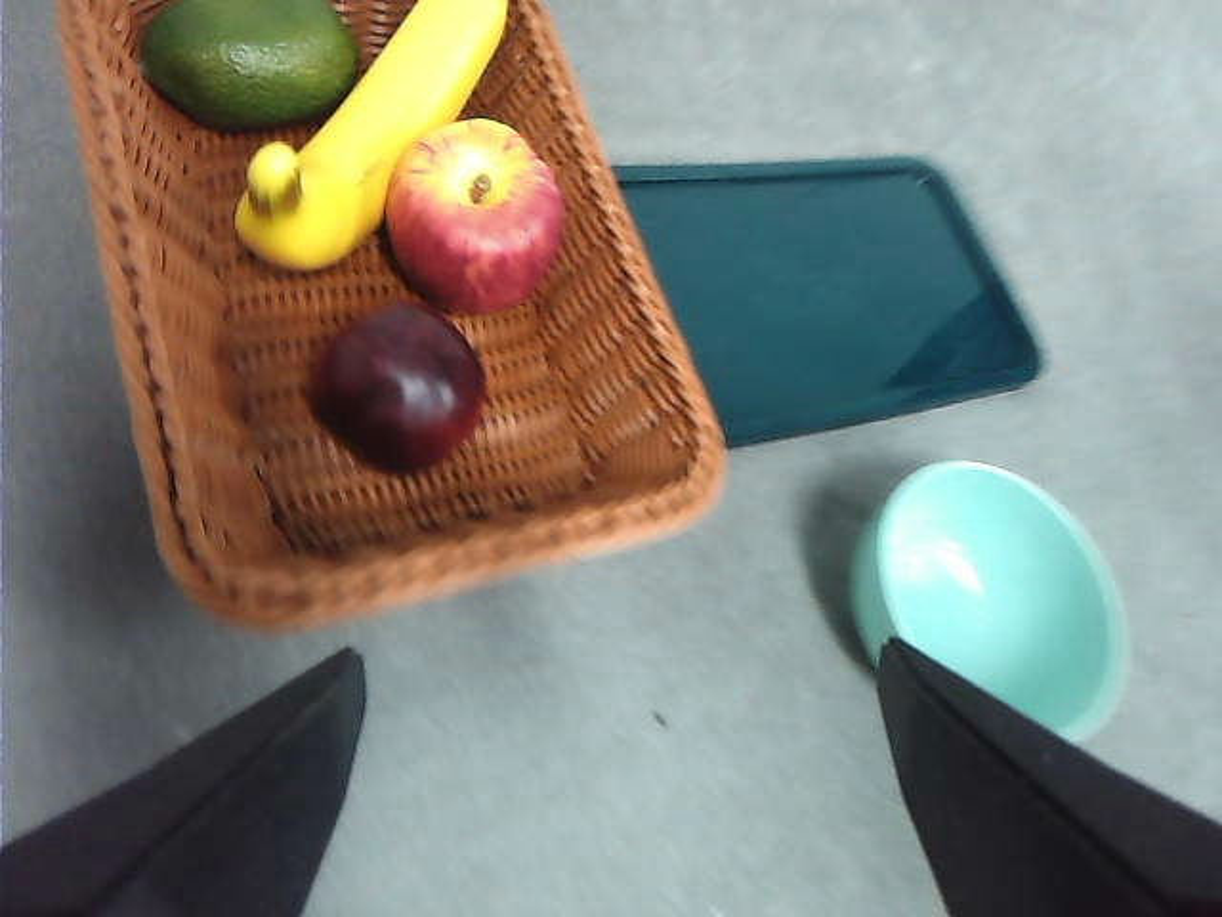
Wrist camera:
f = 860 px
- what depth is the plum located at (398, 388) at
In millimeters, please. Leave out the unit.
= 295
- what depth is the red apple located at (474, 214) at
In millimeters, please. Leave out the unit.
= 327
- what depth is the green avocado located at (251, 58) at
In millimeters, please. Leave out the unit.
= 343
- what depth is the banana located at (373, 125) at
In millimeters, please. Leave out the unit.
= 347
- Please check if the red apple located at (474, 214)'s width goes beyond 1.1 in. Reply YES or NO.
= YES
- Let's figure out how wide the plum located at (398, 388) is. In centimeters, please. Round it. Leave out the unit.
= 5
